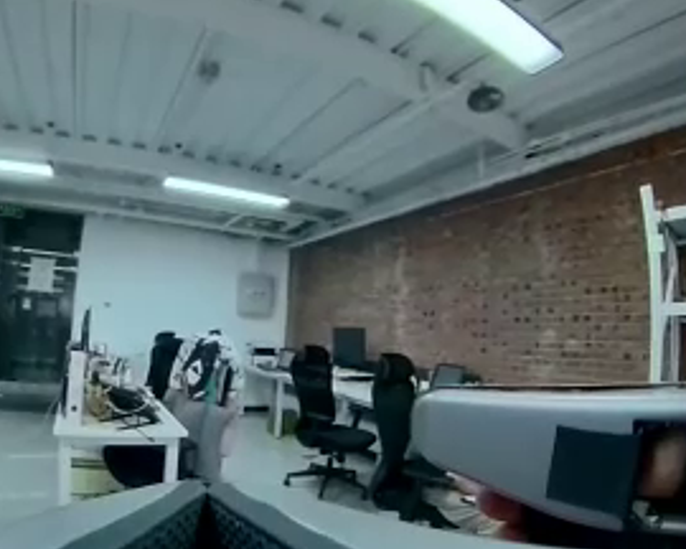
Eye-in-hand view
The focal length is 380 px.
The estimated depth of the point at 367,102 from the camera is 8.8 feet.
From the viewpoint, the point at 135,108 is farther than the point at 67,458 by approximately 4.1 feet.
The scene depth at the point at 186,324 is 14.6 feet.
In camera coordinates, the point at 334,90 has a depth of 8.2 feet.
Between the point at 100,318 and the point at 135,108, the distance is 8.7 feet.
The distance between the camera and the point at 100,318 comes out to 12.5 feet.
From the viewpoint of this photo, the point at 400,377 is 6.8 feet away.
